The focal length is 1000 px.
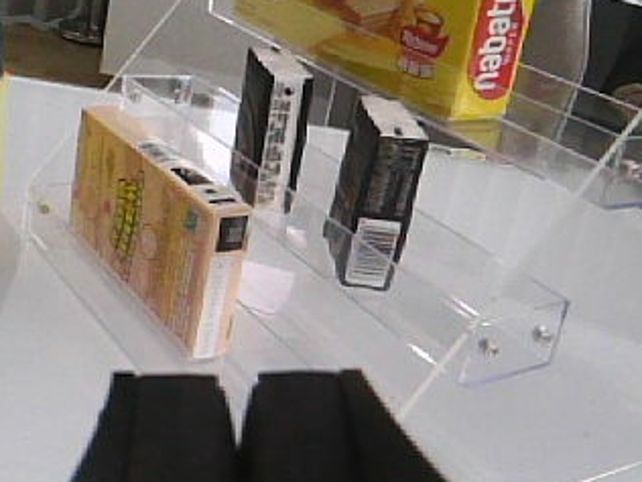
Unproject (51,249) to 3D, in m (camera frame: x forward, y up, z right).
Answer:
(0.593, -0.005, -0.162)

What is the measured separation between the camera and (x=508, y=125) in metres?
0.477

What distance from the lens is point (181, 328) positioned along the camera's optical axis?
0.506 m

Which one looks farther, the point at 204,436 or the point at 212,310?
the point at 212,310

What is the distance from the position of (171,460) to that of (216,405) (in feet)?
0.036

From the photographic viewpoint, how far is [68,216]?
610mm

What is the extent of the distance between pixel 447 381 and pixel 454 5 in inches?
6.88

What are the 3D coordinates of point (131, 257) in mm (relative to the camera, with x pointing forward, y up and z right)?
(542, -9, -104)

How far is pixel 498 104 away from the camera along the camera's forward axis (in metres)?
0.485

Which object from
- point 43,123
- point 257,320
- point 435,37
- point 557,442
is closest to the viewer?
point 435,37

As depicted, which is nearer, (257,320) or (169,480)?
(169,480)

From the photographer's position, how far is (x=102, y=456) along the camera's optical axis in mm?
96

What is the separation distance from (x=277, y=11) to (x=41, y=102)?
35.0 cm

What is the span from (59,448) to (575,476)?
243 millimetres

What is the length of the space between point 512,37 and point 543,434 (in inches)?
7.86

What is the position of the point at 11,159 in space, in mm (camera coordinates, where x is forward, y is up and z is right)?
(709, 59, -225)

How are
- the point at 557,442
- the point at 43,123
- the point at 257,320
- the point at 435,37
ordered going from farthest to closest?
the point at 43,123, the point at 257,320, the point at 557,442, the point at 435,37

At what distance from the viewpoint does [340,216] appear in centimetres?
46.3

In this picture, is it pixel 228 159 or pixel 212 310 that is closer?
pixel 212 310

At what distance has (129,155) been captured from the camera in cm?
53.2

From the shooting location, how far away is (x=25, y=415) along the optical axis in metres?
0.444

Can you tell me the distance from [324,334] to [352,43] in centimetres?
16.2

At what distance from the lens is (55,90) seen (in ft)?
2.890
